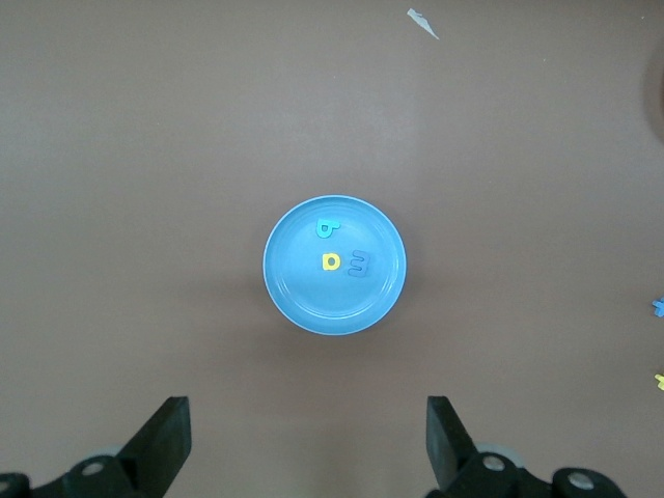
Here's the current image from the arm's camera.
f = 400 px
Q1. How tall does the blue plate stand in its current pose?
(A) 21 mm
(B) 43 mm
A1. A

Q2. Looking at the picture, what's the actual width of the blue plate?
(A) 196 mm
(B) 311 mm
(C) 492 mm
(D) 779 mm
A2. A

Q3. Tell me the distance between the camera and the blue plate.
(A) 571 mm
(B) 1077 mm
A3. A

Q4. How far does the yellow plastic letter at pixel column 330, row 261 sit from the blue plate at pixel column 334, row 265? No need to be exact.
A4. 7 mm

